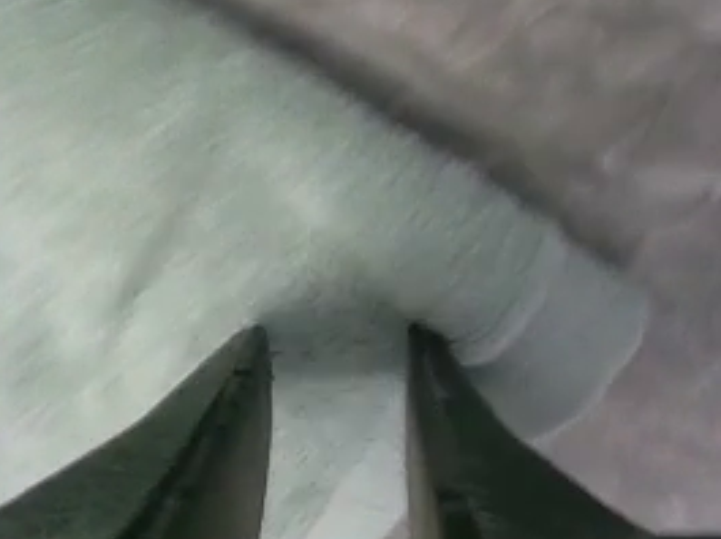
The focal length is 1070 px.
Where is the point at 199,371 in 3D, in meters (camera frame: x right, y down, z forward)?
(-0.019, 0.012, 0.128)

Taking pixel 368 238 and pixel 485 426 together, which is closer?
pixel 485 426

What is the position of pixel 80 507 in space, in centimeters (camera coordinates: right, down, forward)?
(-2.3, 1.9, 8.7)

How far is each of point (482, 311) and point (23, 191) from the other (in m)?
0.068

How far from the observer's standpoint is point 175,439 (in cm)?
10.3

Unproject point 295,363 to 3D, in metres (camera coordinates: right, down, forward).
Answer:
(-0.010, 0.014, 0.159)

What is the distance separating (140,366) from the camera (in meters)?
0.168

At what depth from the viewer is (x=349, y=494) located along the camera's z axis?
17.8cm

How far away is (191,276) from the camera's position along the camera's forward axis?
0.155 metres

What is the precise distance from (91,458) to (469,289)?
63mm

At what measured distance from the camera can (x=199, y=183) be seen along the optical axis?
14.5 centimetres

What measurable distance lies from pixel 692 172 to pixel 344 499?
8.1 centimetres

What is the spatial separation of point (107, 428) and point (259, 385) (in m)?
0.049

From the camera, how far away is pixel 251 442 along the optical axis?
0.133 m

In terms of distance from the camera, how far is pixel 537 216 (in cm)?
14.2

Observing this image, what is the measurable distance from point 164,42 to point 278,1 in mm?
17

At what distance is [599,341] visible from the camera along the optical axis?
15.1cm

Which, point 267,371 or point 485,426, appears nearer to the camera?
point 485,426

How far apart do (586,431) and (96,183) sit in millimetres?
83

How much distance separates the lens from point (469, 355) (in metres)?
0.152
